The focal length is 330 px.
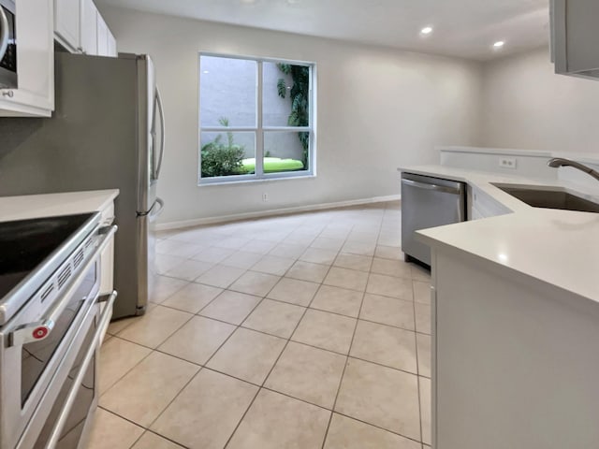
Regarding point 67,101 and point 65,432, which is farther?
point 67,101

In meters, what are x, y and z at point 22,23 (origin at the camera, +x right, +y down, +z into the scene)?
(-1.28, -0.93, 1.51)

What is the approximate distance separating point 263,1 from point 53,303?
162 inches

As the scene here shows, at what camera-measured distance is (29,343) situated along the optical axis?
0.71 metres

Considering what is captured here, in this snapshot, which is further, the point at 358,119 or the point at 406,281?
the point at 358,119

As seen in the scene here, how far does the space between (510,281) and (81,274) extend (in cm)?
122

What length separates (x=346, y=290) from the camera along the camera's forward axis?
2607 mm

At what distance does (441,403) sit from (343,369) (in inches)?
30.3

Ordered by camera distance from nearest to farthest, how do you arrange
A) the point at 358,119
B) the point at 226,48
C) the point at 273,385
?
the point at 273,385 < the point at 226,48 < the point at 358,119

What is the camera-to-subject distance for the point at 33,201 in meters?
1.65

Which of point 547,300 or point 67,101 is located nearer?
point 547,300

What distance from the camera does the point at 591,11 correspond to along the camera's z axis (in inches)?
42.7

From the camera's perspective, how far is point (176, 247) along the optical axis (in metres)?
3.70

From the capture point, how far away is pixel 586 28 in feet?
3.63

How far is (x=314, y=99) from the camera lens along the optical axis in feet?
17.8

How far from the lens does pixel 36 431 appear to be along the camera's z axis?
75cm

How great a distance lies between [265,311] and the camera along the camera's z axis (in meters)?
2.28

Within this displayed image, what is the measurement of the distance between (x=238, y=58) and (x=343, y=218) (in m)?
2.87

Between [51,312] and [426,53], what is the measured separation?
7274 millimetres

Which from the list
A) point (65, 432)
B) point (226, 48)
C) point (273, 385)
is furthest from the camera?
point (226, 48)

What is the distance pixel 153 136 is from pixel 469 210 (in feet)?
7.79

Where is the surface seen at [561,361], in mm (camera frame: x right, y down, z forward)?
(515, 270, 641)

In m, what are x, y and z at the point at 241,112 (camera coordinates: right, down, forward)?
(-0.89, -1.73, 5.03)
